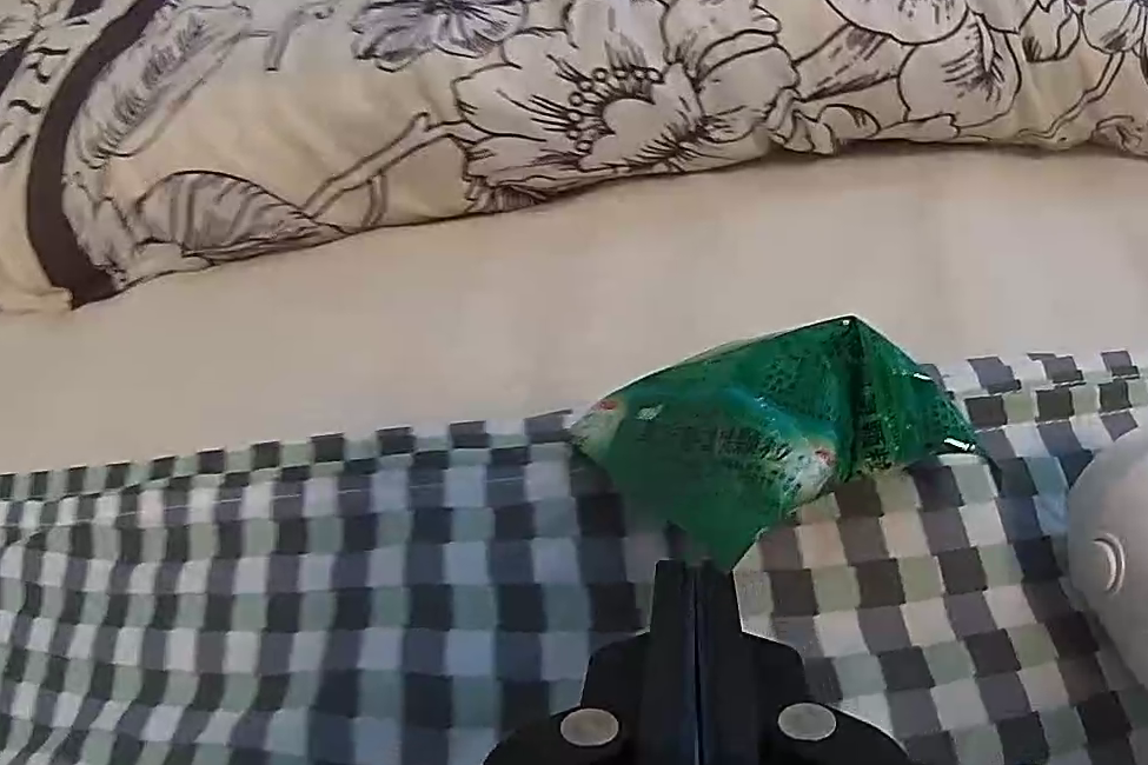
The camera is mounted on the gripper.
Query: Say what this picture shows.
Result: A black gripper is at a shiny green packet on a checked cloth, with a cream surface and a floral pillow behind and part of a rounded pale object at the right edge.
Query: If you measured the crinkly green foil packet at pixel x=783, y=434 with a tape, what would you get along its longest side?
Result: approx. 6.1 centimeters
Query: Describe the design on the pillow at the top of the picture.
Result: Dark line-drawn flowers and leaves
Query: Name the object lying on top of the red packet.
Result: The packet is green, with nothing on it.
